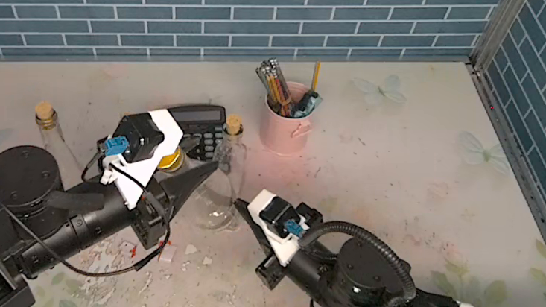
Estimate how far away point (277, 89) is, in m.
0.997
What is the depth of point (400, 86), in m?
1.204
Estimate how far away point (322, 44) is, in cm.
125.2
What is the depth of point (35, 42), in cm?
124.4
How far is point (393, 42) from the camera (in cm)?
124.2
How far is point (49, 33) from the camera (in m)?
1.223
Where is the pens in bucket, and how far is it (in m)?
(269, 71), 0.970 m
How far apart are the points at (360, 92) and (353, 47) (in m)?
0.123
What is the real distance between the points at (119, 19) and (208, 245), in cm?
52.6
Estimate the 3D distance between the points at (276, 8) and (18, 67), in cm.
58.6
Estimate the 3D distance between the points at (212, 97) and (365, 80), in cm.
34.1
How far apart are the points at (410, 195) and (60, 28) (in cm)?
79.5
